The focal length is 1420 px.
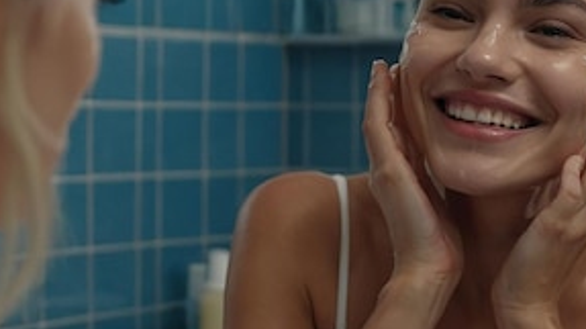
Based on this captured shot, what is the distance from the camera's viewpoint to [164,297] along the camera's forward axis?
2493 millimetres

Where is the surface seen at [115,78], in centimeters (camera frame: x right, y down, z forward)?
(-29, -14, 237)

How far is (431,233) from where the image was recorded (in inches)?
55.5

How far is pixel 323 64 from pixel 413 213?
1260 mm

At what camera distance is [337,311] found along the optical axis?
58.6 inches

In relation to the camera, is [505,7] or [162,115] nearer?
[505,7]

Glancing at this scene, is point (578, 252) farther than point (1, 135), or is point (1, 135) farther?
point (578, 252)

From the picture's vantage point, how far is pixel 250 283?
4.78 feet

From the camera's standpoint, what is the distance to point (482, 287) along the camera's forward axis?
1.52 m

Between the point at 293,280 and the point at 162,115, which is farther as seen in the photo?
the point at 162,115

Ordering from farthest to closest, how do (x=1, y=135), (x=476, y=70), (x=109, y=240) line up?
(x=109, y=240) → (x=476, y=70) → (x=1, y=135)

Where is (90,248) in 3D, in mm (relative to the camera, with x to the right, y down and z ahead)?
(-330, 136, 2361)

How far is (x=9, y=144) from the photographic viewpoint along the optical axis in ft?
2.19

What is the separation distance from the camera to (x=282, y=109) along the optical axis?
270 centimetres

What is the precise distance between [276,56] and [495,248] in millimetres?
1222

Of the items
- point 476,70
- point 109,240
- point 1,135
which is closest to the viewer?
point 1,135

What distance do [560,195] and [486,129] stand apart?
3.8 inches

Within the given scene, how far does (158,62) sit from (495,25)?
1.12 m

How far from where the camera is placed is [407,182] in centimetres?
142

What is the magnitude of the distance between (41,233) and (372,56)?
76.4 inches

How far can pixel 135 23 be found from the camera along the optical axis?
7.82 ft

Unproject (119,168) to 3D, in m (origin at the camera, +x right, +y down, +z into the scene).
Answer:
(-0.29, 0.01, 2.39)

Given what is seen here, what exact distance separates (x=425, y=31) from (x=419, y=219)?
0.19 metres
